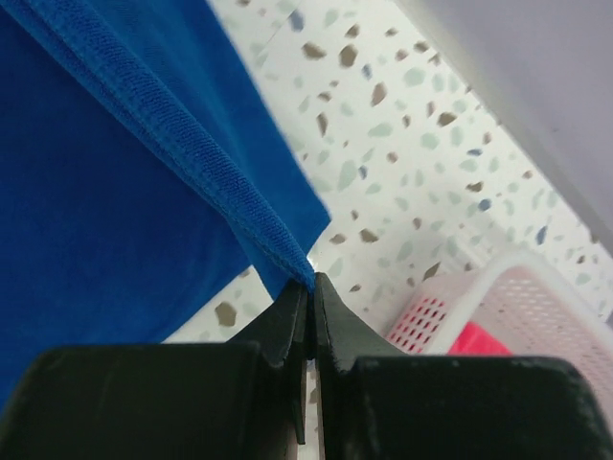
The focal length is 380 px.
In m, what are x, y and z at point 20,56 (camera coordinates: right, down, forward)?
(-0.176, -0.108, 0.223)

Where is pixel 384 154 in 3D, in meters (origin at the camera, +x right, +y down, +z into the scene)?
(0.062, -0.072, 0.334)

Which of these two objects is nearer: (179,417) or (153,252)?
(179,417)

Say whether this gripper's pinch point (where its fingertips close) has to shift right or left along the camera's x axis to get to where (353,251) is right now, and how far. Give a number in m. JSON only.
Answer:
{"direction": "right", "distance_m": 0.036}

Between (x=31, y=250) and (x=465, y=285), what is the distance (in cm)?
29.5

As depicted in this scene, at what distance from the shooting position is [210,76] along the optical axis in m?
0.267

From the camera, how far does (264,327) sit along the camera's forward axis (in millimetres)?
89

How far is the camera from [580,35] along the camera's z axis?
294mm

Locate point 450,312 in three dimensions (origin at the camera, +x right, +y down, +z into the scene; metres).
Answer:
(0.091, 0.051, 0.250)

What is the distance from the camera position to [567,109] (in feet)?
1.186

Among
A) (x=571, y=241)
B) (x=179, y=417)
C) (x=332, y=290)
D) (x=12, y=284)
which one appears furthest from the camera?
(x=571, y=241)

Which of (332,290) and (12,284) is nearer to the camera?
(332,290)

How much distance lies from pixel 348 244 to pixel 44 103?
23.9cm

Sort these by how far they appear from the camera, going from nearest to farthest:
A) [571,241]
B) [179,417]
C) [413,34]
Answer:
1. [179,417]
2. [413,34]
3. [571,241]

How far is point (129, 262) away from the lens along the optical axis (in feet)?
0.873

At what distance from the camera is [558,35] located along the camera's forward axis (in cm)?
30.4

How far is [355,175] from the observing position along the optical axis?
0.327 meters

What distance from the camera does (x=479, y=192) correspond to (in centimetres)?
37.6

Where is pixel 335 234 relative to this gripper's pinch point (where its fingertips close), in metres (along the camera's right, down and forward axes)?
(0.020, -0.019, 0.176)

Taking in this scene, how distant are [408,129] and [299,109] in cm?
10.4

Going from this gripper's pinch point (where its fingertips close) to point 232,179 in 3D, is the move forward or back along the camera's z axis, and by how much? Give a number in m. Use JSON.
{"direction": "back", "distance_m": 0.019}

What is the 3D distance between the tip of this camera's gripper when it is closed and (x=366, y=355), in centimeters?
11.6

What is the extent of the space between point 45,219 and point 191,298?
0.109 meters

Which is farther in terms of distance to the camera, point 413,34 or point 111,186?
point 413,34

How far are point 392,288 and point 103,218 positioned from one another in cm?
24.5

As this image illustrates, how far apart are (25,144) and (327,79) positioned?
0.716 ft

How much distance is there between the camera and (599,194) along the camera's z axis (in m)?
0.433
